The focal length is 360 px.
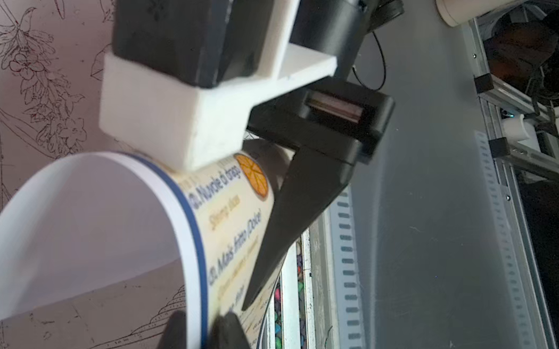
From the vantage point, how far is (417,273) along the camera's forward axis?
494 millimetres

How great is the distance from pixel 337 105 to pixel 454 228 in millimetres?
484

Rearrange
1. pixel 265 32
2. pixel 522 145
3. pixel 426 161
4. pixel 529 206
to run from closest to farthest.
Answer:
pixel 265 32 → pixel 426 161 → pixel 522 145 → pixel 529 206

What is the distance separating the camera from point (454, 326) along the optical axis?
20.61 inches

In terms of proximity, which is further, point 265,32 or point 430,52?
point 430,52

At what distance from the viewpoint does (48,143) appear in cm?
22.9

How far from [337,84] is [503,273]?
60.4 centimetres

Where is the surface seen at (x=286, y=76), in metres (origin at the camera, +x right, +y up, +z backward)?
(0.001, 0.028, -0.107)

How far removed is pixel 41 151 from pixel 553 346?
0.794 meters

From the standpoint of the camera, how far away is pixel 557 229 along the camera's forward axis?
806mm

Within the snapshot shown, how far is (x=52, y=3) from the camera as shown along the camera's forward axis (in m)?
0.243

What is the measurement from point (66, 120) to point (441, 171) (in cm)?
52.1

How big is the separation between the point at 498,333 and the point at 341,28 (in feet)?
1.853

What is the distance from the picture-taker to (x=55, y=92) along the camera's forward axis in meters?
0.236

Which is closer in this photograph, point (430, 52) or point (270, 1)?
point (270, 1)

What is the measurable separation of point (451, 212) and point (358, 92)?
0.483m

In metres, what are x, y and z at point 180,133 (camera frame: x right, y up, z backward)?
(-0.023, 0.009, -0.078)

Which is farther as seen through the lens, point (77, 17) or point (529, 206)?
point (529, 206)

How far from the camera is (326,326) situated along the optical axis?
0.375 meters

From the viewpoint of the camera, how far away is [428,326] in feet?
1.594

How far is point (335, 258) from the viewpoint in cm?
40.0

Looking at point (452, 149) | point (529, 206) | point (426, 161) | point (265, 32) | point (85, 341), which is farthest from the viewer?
point (529, 206)

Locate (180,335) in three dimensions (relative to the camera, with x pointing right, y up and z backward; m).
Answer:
(-0.023, -0.034, -0.084)
